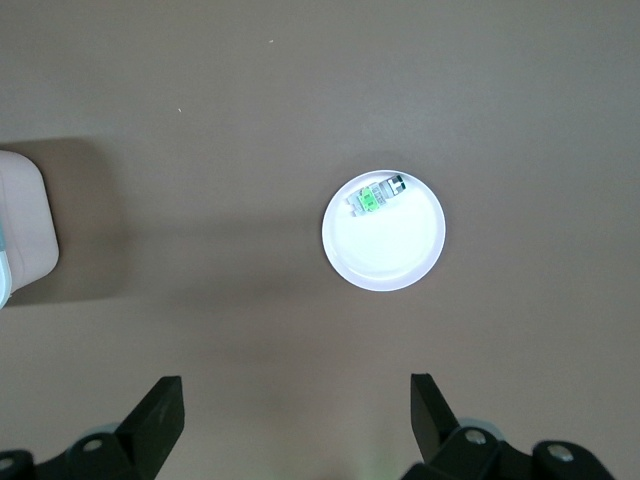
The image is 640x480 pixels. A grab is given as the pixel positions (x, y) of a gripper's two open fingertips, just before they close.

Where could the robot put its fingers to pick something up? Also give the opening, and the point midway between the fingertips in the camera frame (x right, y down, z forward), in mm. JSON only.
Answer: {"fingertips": [[328, 269], [346, 256]], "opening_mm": 34, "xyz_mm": [24, 34, 604]}

